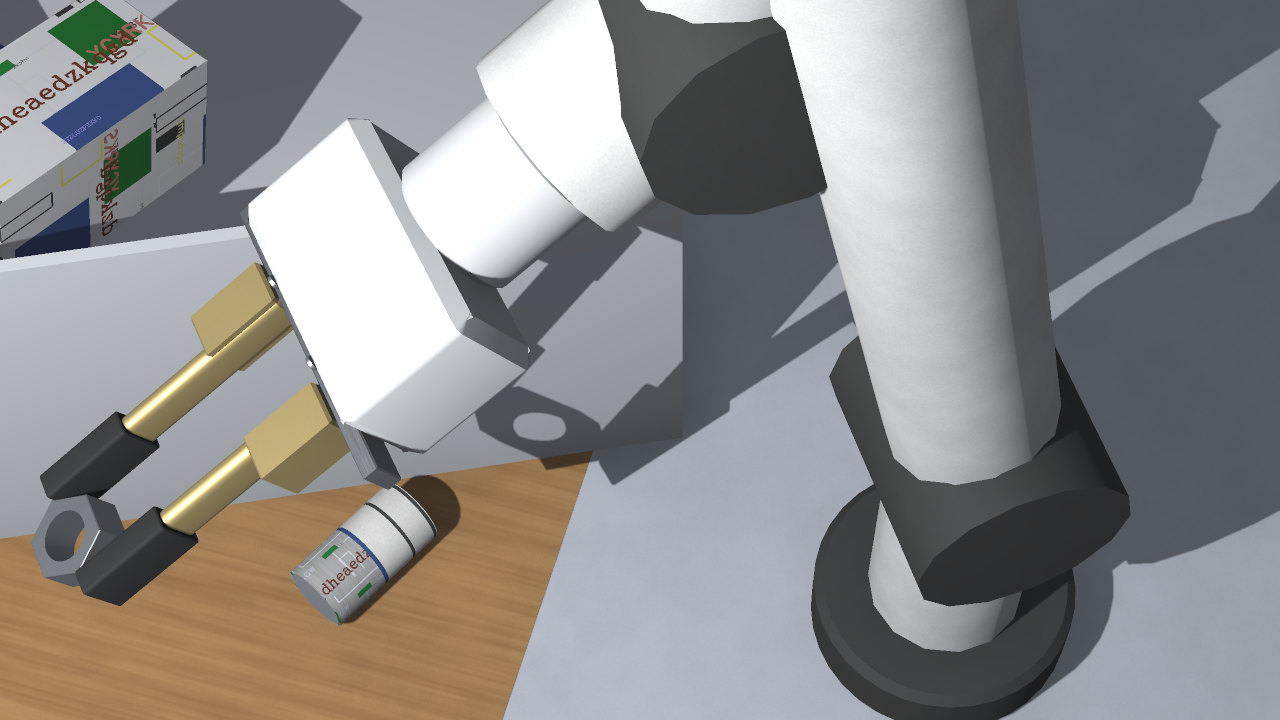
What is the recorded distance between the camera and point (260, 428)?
0.719 meters

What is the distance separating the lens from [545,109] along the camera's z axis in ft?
2.205

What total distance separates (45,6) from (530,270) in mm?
416

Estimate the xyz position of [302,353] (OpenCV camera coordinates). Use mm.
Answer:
(-142, -3, 991)

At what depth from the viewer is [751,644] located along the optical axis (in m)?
1.059

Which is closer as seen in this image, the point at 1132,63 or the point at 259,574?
the point at 259,574

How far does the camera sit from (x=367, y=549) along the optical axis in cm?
105.0

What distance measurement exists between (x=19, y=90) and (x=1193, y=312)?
560mm

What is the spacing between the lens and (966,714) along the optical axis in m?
1.019

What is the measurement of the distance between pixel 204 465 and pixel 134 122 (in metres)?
0.157

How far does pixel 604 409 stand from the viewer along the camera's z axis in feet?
3.530

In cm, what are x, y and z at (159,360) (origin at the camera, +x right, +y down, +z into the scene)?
(-20.0, 0.0, 97.8)

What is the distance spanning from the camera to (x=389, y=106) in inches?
47.50

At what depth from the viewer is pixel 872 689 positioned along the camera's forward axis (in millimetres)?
1022

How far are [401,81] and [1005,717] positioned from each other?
45.0 centimetres

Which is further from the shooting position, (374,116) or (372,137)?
(374,116)

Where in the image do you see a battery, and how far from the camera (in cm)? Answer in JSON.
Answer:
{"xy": [364, 553], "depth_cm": 105.0}

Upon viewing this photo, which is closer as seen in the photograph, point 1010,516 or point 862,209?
point 862,209
